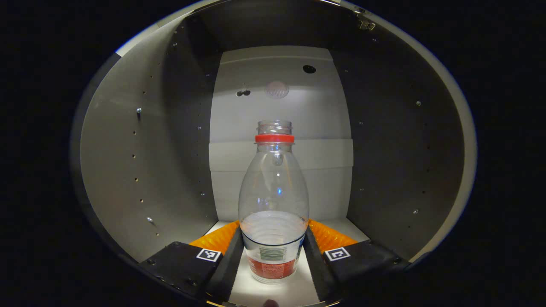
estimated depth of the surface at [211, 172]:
12.2 in.
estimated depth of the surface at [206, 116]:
11.6 in.
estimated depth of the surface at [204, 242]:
3.1 in.
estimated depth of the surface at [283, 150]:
3.9 in.
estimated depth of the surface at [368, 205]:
8.3 in.
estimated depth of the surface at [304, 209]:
3.9 in.
